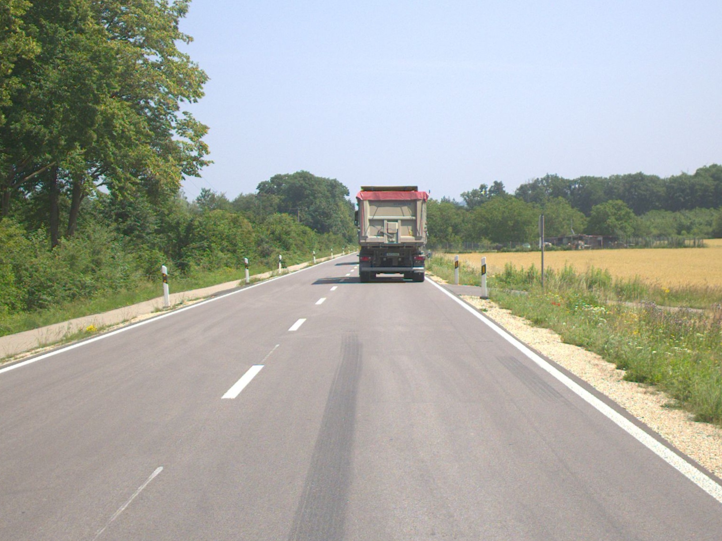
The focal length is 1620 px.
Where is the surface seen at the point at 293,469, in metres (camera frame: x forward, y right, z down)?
(10.89, -0.45, 1.32)

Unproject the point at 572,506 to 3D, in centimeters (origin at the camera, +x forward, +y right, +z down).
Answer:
(932, 122, 135)

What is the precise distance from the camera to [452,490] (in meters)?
9.93

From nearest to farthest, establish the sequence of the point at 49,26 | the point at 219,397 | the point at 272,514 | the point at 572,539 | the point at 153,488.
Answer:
the point at 572,539, the point at 272,514, the point at 153,488, the point at 219,397, the point at 49,26

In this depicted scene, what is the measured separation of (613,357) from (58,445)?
38.4 ft

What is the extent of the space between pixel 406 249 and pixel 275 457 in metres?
48.6

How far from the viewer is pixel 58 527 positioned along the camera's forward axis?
878cm

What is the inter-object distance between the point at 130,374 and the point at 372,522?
1084 cm

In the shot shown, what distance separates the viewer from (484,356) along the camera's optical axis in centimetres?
2136

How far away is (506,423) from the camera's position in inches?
542

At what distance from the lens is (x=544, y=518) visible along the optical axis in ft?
29.5

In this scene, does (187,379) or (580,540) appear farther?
(187,379)

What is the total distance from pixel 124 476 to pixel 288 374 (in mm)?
7955

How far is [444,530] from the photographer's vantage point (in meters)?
8.69

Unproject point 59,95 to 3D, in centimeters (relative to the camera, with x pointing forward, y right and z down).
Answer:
(5362, -993, -573)

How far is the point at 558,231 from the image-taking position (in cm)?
4605

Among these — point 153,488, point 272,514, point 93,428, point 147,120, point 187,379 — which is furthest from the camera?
point 147,120

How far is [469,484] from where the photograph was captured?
10.3 m

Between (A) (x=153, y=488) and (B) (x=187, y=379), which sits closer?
(A) (x=153, y=488)

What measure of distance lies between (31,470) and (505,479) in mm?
3292

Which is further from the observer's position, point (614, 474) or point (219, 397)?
point (219, 397)

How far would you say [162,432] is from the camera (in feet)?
42.9

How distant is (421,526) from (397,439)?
3848 millimetres
